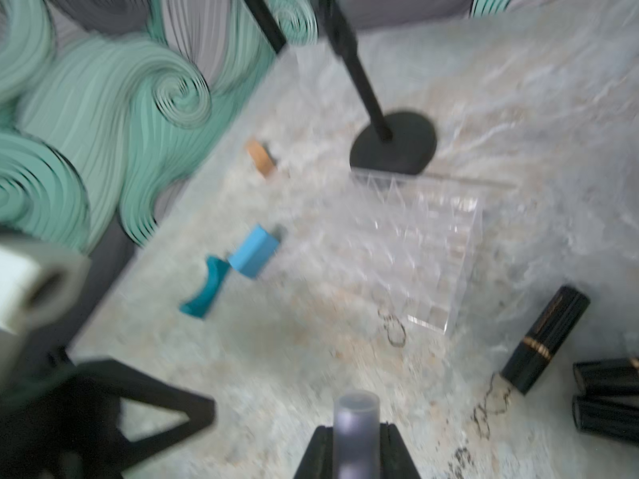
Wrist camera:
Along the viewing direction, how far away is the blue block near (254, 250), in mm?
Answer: Around 332 mm.
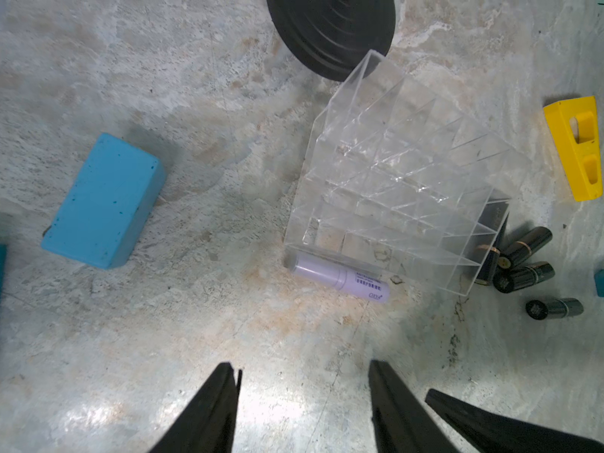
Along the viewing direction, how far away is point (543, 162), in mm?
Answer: Around 318 mm.
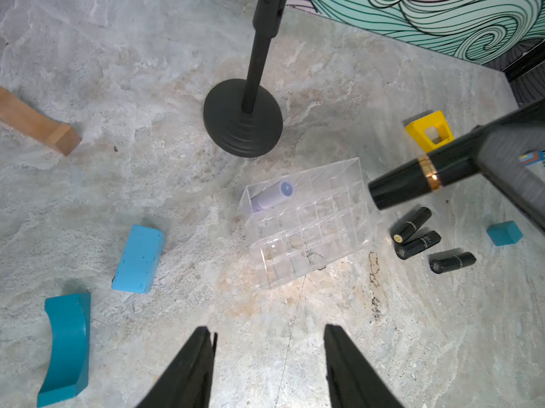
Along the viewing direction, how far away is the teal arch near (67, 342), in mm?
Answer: Around 197 mm.
